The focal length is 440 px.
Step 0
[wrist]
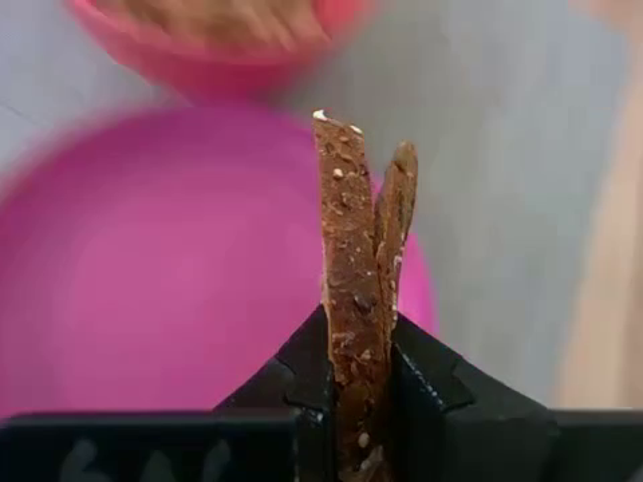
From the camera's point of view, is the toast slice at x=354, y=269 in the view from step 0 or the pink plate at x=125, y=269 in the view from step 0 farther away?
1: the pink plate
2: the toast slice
1
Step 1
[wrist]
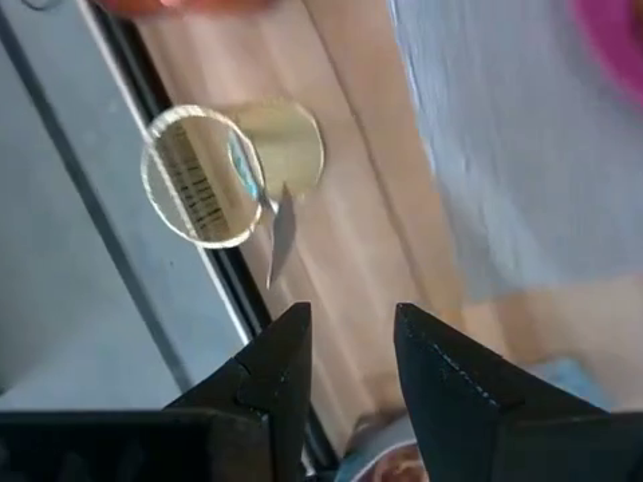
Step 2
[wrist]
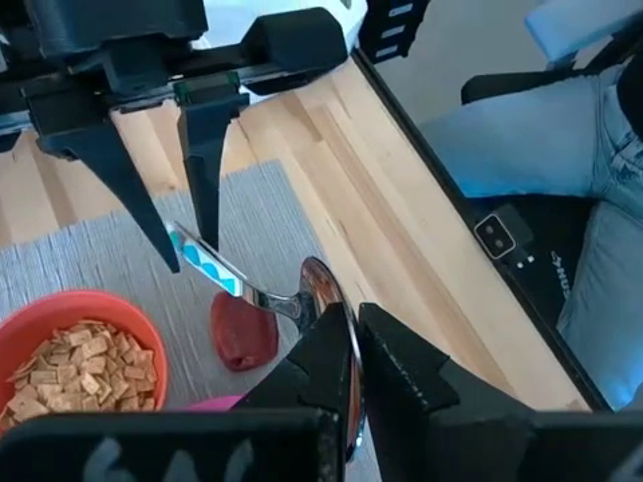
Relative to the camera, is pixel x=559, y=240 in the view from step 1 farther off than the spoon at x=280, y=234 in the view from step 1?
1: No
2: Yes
1
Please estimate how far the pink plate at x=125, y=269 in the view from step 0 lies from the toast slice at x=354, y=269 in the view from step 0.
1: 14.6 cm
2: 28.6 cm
1
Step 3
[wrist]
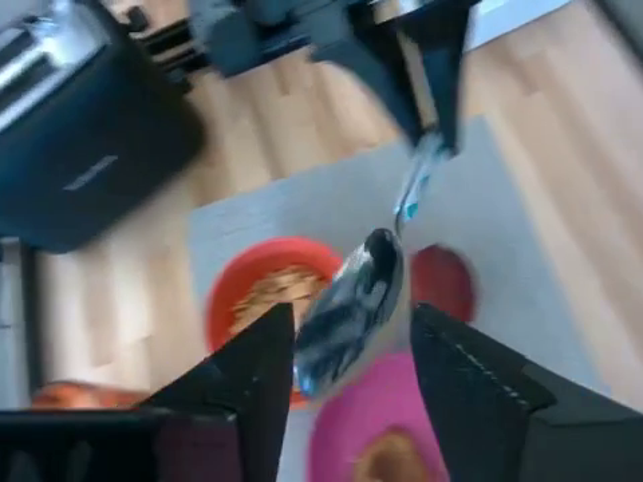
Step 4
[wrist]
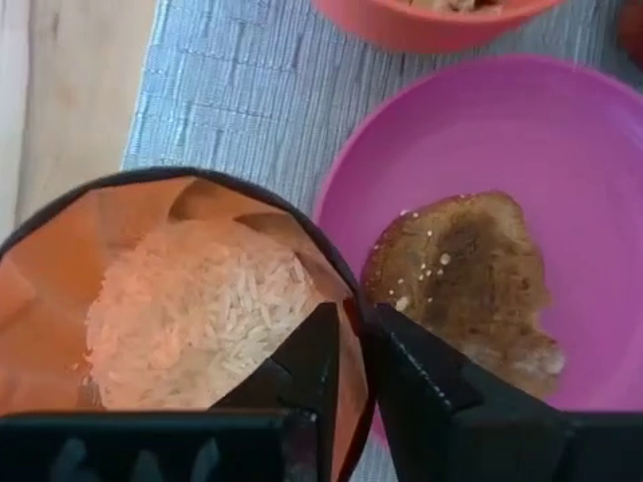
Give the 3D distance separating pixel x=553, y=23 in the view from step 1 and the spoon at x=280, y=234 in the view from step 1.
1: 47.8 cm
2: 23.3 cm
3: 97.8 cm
2
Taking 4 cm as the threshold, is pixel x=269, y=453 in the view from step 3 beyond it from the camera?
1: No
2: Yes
2
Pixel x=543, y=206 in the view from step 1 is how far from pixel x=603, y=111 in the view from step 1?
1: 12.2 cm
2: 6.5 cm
2
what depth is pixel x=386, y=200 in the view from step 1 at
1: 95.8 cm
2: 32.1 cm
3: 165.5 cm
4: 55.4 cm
2
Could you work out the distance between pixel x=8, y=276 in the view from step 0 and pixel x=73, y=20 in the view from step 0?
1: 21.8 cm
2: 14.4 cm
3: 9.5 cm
2
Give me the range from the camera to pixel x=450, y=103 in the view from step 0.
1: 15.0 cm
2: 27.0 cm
2
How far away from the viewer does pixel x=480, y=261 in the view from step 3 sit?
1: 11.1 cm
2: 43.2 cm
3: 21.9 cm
2
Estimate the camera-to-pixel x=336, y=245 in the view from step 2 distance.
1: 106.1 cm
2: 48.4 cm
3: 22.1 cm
2
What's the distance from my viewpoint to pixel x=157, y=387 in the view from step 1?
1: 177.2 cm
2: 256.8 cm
1
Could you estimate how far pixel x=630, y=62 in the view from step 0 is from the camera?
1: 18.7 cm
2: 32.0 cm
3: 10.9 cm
2
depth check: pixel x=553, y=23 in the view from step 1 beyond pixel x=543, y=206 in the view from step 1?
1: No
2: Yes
1
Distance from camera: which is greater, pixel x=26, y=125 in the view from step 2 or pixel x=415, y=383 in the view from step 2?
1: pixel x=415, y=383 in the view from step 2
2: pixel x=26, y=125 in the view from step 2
2
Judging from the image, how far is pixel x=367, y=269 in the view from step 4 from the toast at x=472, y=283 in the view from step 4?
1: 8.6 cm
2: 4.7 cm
2
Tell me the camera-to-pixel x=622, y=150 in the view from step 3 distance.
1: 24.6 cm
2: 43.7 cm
2
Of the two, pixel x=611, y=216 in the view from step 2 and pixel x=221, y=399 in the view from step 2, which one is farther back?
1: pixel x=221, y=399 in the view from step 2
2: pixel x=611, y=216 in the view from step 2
2
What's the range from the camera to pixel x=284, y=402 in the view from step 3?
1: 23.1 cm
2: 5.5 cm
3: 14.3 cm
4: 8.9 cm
4
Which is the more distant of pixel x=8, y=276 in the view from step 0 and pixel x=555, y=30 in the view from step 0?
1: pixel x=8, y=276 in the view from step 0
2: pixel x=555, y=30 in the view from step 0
2
